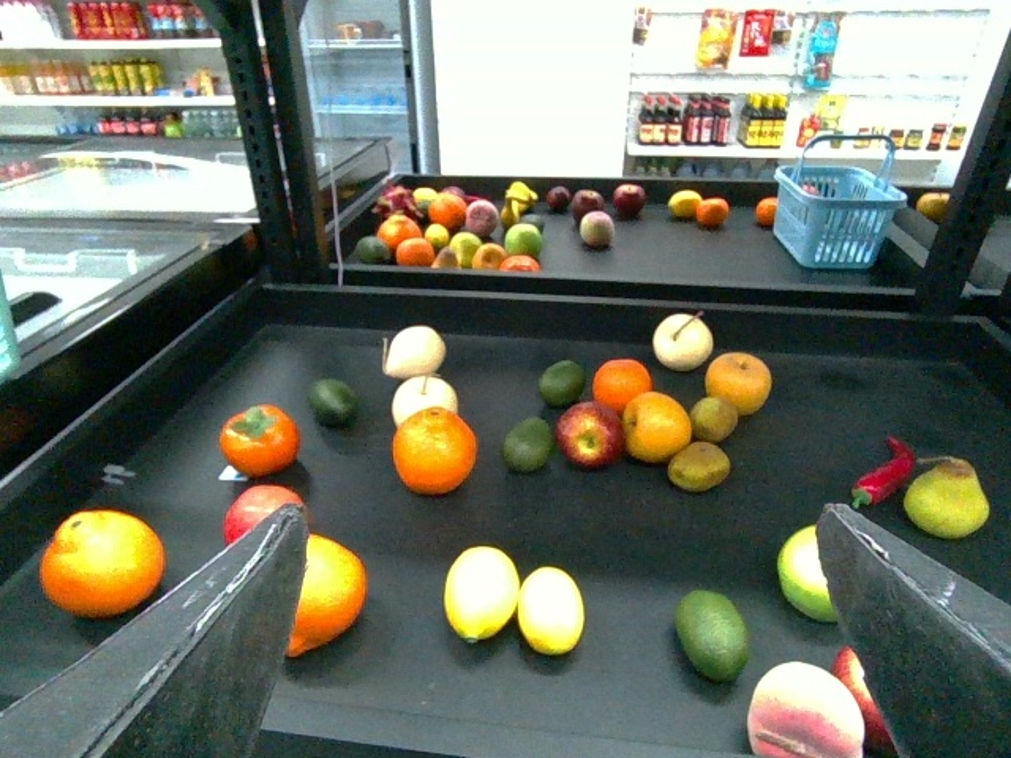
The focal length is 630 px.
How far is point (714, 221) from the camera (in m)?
1.588
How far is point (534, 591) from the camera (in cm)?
56.2
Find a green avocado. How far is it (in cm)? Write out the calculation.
Pixel: (713, 634)
Endpoints: (682, 651), (744, 620)
Span in pixels = sqrt((744 - 682)**2 + (651 - 620)**2) = 69 px
Physical span ~ 5.8 cm
Depth = focal length * physical span / span in pixels = 630 * 5.8 / 69 = 53.0 cm
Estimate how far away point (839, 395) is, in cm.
88.6
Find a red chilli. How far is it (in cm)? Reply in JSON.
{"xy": [882, 476], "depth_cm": 69.9}
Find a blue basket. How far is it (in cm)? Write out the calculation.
Pixel: (838, 212)
Endpoints: (777, 199), (905, 203)
Span in pixels = sqrt((905 - 777)**2 + (203 - 199)**2) = 128 px
Physical span ~ 26.9 cm
Depth = focal length * physical span / span in pixels = 630 * 26.9 / 128 = 132.4 cm
